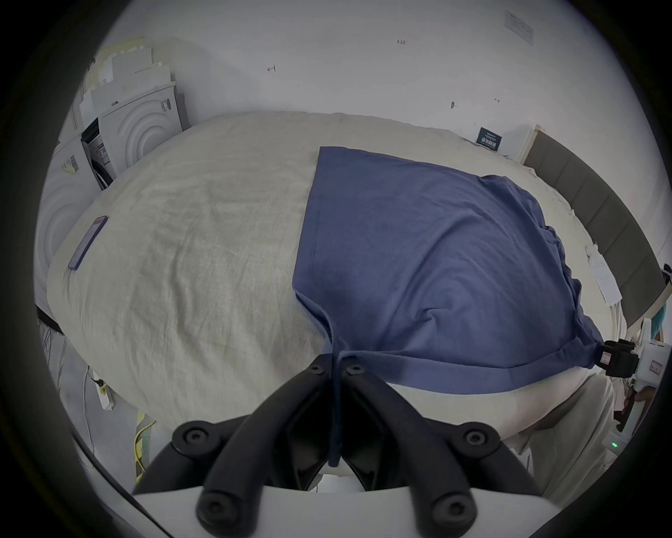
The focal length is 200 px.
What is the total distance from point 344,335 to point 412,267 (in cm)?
11.8

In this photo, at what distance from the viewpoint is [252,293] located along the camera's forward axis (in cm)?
19.4

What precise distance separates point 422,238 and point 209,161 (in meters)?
0.497

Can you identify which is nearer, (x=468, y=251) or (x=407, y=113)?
(x=468, y=251)

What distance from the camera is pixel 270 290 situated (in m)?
0.198

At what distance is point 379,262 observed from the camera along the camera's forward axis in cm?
22.9

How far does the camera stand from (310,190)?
30.4 centimetres

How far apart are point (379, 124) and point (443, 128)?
0.515 metres

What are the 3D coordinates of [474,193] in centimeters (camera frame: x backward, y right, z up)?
(-36.5, 31.7, 17.6)

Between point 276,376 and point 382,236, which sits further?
point 382,236

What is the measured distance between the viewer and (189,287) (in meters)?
0.189

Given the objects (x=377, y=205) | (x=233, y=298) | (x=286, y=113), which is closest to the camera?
(x=233, y=298)

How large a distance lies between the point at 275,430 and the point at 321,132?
652 mm

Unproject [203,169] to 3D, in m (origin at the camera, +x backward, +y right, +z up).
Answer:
(-0.350, -0.306, 0.229)

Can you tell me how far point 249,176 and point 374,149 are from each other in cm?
31.1

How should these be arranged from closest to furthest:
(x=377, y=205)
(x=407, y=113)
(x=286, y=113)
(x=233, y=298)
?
(x=233, y=298) < (x=377, y=205) < (x=286, y=113) < (x=407, y=113)

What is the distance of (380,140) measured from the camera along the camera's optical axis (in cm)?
49.5

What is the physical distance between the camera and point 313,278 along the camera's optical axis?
209 millimetres

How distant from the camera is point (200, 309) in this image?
0.176 metres

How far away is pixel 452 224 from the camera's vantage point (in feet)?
0.938

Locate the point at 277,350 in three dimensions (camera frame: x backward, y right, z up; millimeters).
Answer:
(-163, -53, -73)

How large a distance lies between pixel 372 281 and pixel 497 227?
309 millimetres

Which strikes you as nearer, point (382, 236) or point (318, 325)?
point (318, 325)
